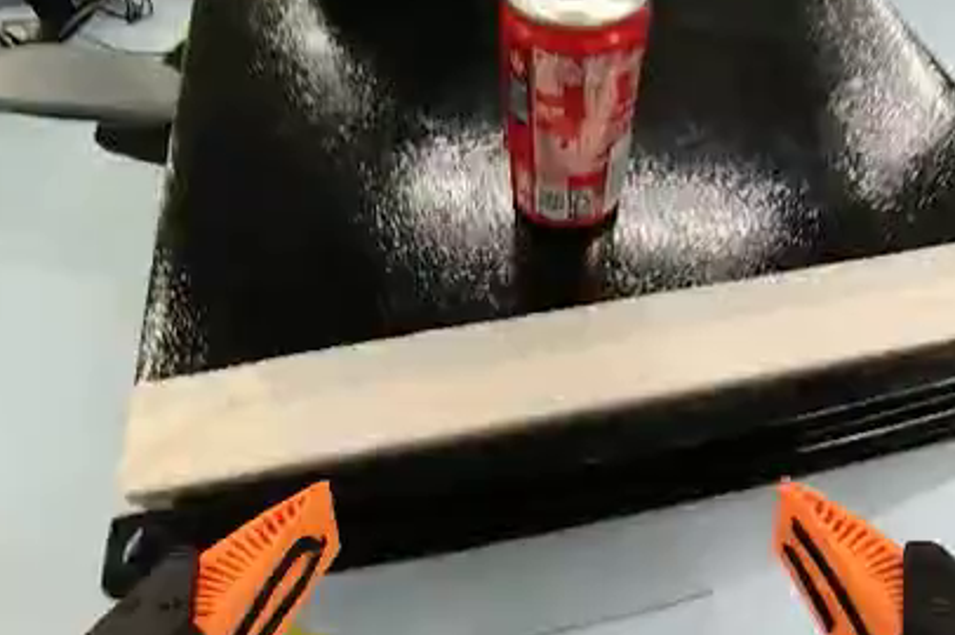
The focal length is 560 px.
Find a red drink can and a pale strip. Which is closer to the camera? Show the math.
Red drink can: at (575, 92), depth ≈ 21.6 cm
Pale strip: at (575, 370), depth ≈ 24.6 cm
Comparison: 21.6 < 24.6
Answer: red drink can
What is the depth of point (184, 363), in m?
0.24
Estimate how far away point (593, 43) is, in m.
0.20
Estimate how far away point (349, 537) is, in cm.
22.7
